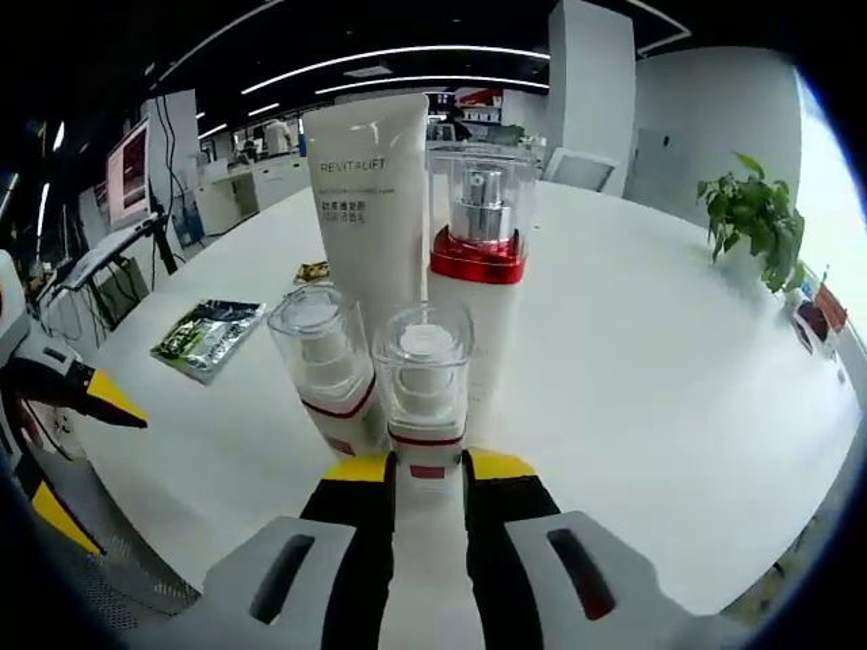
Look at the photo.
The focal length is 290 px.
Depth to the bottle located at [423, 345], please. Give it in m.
0.078 metres
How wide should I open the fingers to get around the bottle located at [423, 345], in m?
0.027 metres
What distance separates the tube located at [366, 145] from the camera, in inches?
3.7 inches
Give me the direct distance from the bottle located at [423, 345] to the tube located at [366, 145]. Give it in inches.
3.2 inches
